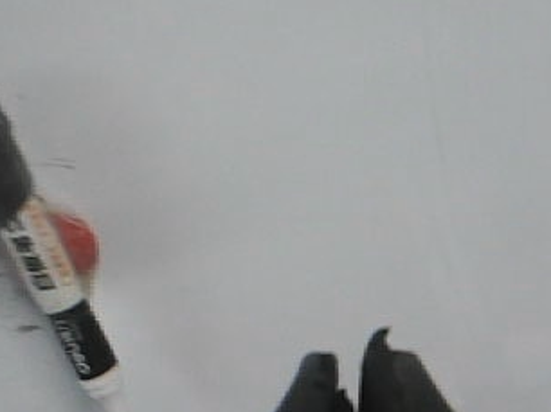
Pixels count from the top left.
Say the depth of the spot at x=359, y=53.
It's roughly 13 in from the lens.
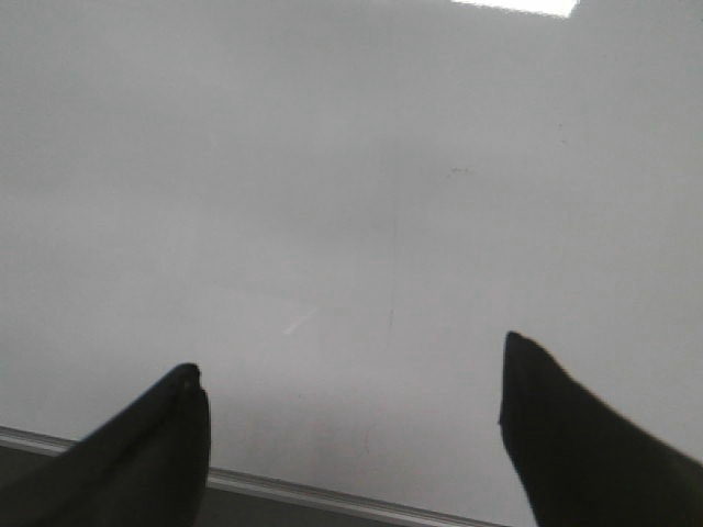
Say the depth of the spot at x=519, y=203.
It's roughly 11 in from the lens.
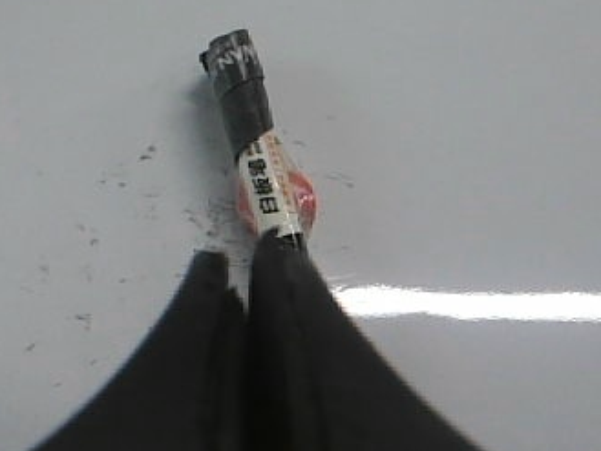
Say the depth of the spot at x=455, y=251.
It's roughly 14 in from the lens.
